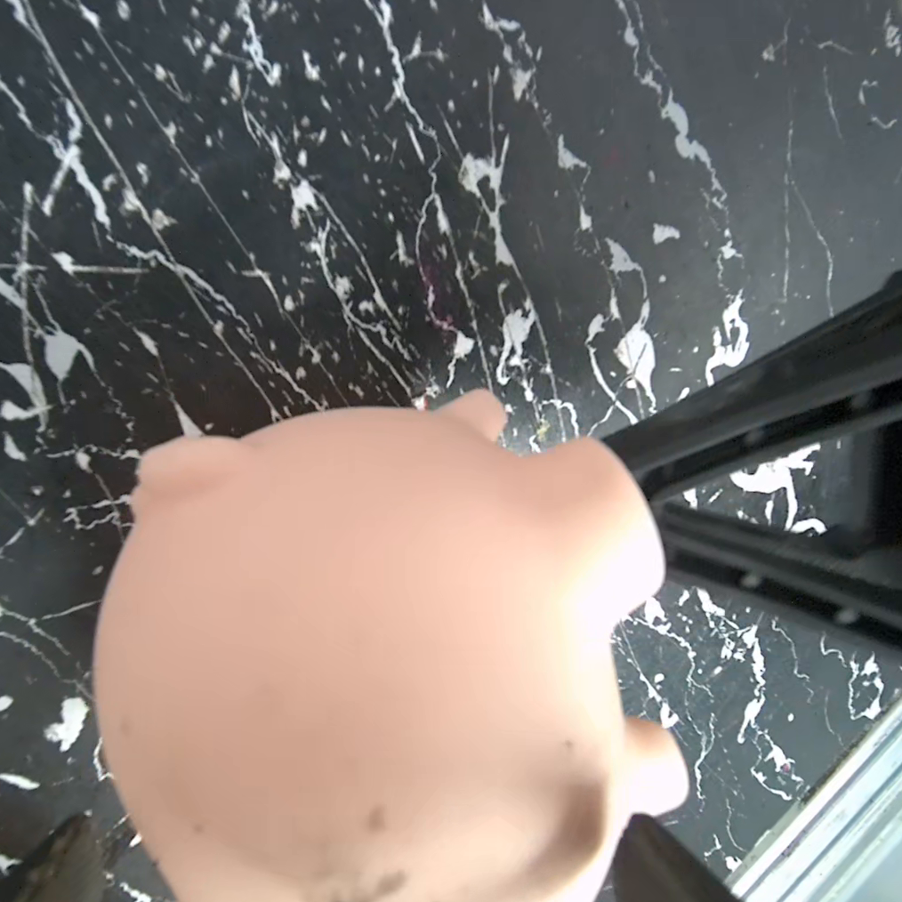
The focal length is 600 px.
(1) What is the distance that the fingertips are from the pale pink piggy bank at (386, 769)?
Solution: 2.3cm
